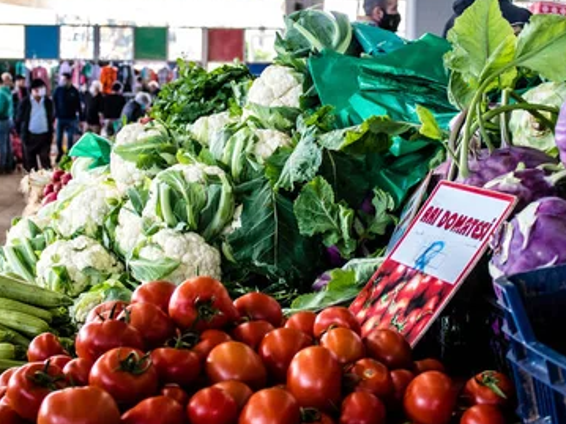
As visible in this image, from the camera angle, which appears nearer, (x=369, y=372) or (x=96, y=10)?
(x=369, y=372)

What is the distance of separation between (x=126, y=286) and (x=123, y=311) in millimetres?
1274

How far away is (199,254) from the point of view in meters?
2.89

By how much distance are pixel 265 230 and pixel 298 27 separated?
124cm

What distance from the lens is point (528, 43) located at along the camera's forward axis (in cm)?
211

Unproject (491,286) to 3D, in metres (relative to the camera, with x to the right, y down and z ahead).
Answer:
(0.43, 0.15, 2.01)

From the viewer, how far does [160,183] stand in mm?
3161

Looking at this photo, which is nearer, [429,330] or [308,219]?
[429,330]

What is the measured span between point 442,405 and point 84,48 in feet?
71.4

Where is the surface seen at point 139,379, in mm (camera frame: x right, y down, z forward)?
(-240, 279, 1617)

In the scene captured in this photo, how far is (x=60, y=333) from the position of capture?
9.81ft

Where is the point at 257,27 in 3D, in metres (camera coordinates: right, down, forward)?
(-0.60, -4.37, 22.89)

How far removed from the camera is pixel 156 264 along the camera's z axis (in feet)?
9.49

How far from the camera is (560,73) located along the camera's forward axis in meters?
2.08

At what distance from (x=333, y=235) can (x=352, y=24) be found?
4.46ft

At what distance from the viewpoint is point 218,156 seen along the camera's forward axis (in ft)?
11.1

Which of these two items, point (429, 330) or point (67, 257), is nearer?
point (429, 330)

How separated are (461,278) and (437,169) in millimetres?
520

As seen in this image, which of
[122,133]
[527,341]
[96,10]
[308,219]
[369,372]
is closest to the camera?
[527,341]

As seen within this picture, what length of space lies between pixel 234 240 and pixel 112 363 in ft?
4.30

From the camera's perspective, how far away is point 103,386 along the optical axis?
1611 mm

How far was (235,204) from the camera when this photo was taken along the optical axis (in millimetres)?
3088

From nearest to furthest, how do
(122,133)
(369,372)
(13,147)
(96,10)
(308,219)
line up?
(369,372), (308,219), (122,133), (13,147), (96,10)
